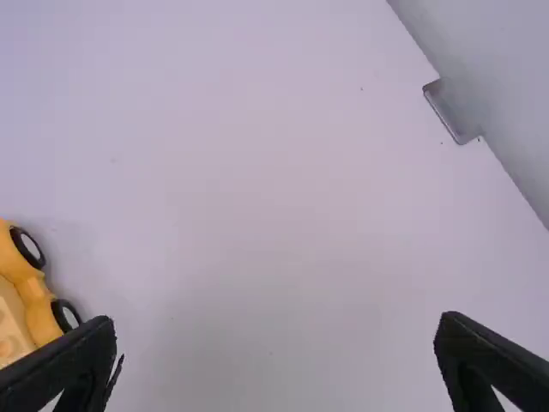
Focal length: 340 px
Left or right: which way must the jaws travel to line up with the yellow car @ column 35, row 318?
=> Left
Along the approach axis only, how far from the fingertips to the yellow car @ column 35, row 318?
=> 5.6 cm
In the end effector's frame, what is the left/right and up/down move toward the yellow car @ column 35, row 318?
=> Left 12.1 cm, then down 4.9 cm
